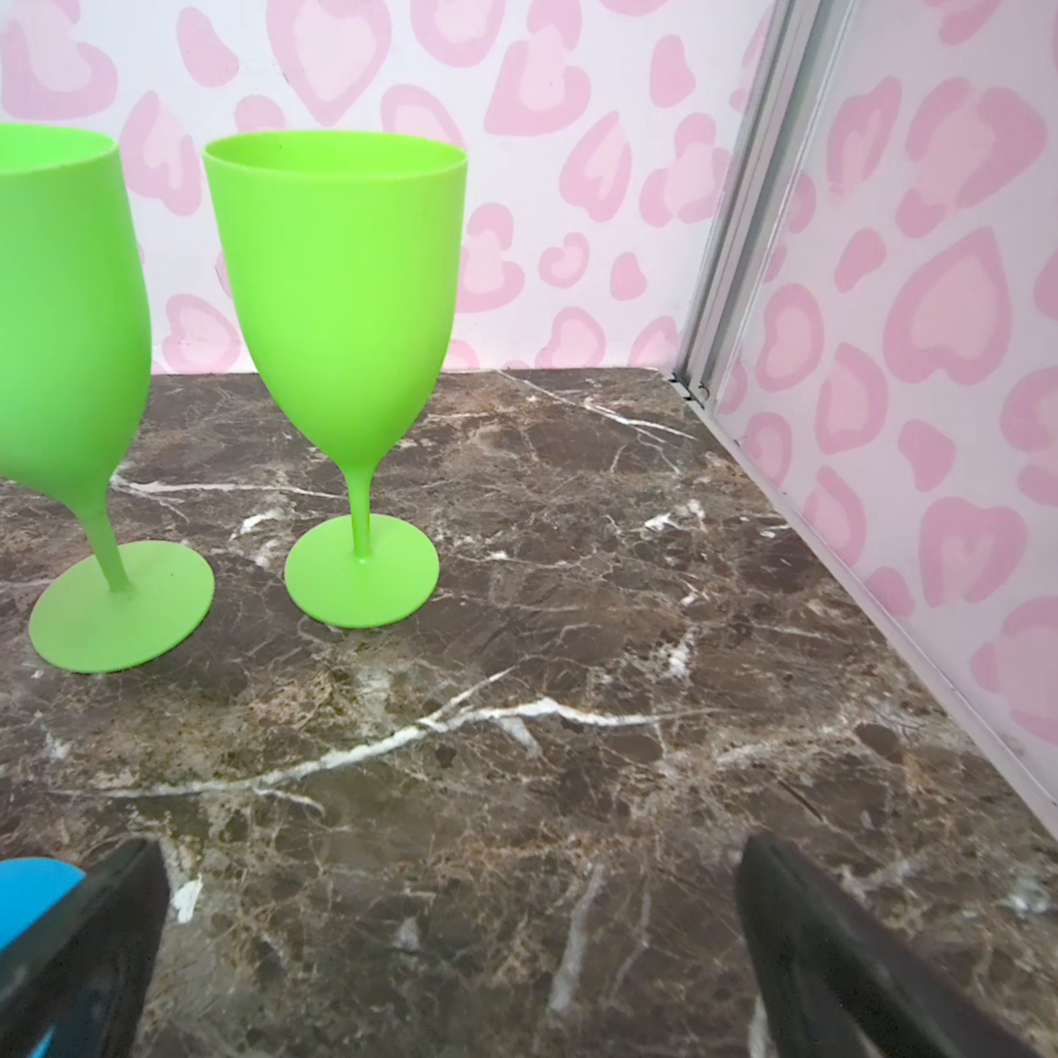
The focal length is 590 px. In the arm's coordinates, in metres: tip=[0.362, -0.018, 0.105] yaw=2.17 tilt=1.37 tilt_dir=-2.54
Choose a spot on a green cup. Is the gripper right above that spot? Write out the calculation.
Green cup: at (339, 211)
Spot straight below the gripper: (434, 1053)
Offset right in the image: about -0.030 m
Offset up in the image: about 0.133 m
Image right, in the arm's axes = (cos(yaw), sin(yaw)) = (cos(2.17), sin(2.17)) = (-0.564, 0.826)
Image up, in the arm's axes = (-sin(yaw), cos(yaw)) = (-0.826, -0.564)
Move = offset right * image right + offset up * image up = -0.030 * (-0.564, 0.826) + 0.133 * (-0.826, -0.564) = (-0.093, -0.100) m
Target = tip + move = (0.362, -0.018) + (-0.093, -0.100) = (0.269, -0.118) m
Distance to move = sqrt((-0.093)^2 + (-0.100)^2) = 0.137 m
Lined up (within 0.02 m)? 0.137 >= 0.02, so no
